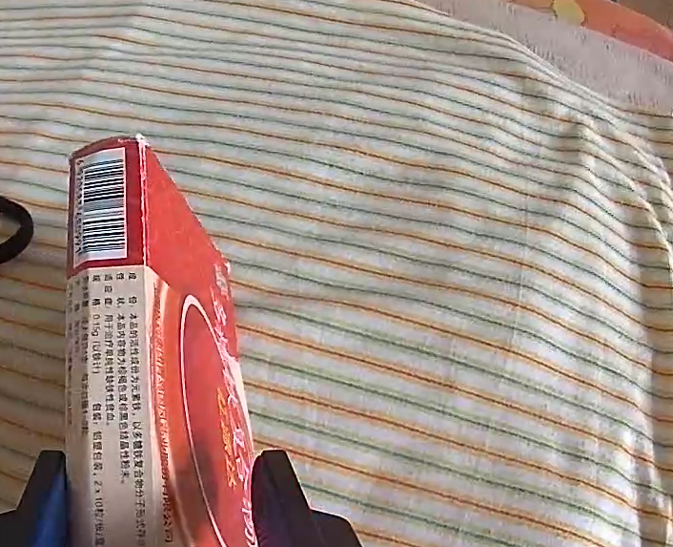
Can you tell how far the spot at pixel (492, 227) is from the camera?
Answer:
22.7 centimetres.
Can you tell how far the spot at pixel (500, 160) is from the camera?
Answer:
24.4 centimetres.
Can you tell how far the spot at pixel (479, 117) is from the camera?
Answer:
25.5 centimetres.
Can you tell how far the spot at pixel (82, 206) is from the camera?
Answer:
12.4 centimetres.
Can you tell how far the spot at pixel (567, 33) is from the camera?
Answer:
30.3 centimetres.
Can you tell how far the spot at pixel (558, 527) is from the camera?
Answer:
17.6 centimetres.
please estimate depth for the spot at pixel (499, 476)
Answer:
18.3 centimetres.
